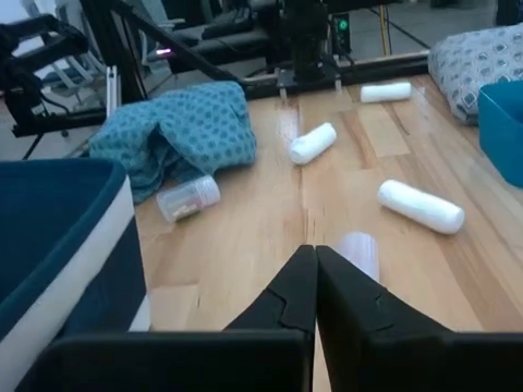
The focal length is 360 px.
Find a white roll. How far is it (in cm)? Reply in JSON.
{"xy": [386, 93], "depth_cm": 57.5}
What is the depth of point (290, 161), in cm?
45.9
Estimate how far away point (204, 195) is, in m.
0.39
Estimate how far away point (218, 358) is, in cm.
3.5
